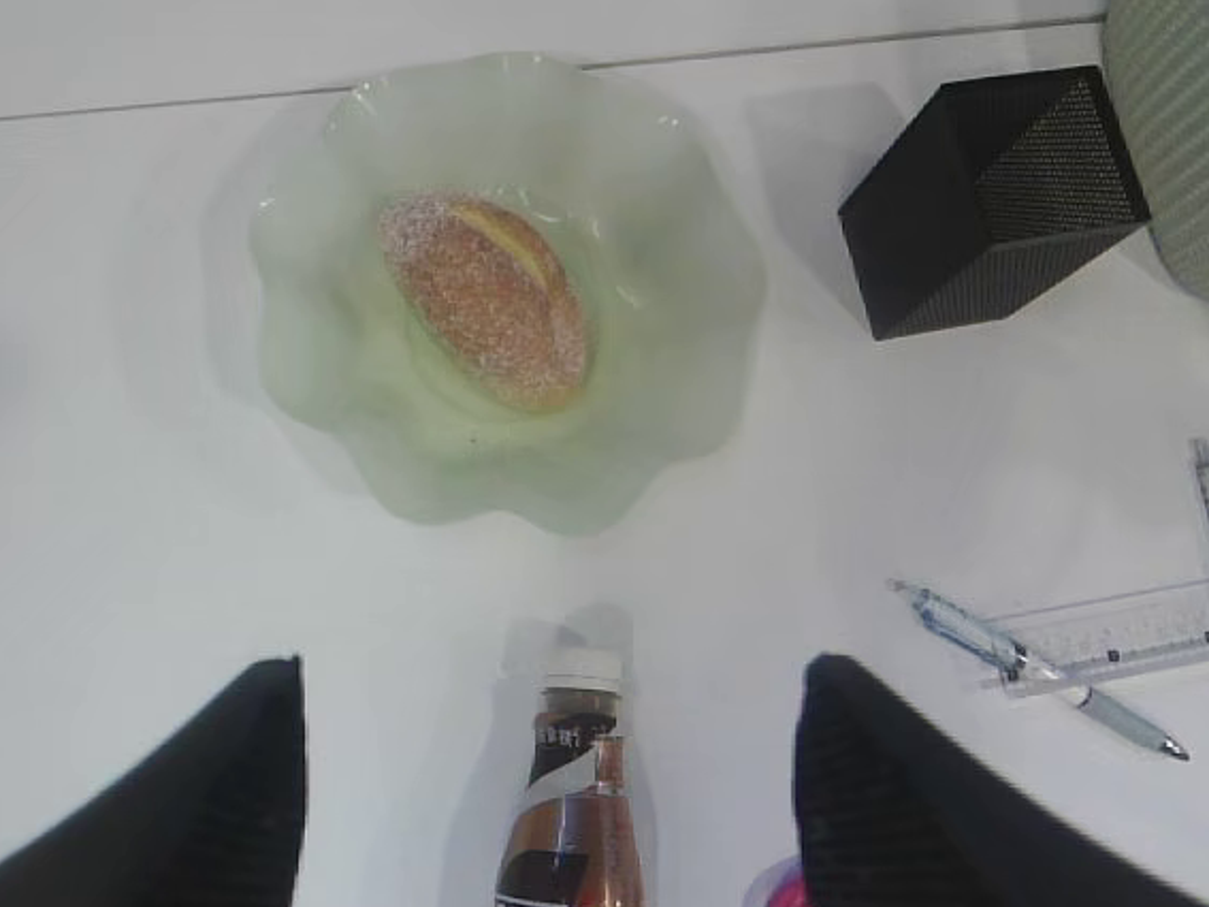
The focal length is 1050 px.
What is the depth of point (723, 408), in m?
0.443
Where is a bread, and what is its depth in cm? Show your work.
Pixel: (476, 272)
Endpoints: (418, 194), (570, 397)
Apparent size = sqrt((570 - 418)^2 + (397 - 194)^2) = 254 px
True size ≈ 11.0 cm
Distance = focal length * true size / apparent size = 1050 * 11.0 / 254 = 45.5 cm
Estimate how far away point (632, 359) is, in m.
0.488
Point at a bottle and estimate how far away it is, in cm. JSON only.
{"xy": [570, 890], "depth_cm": 38.6}
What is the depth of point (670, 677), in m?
0.462
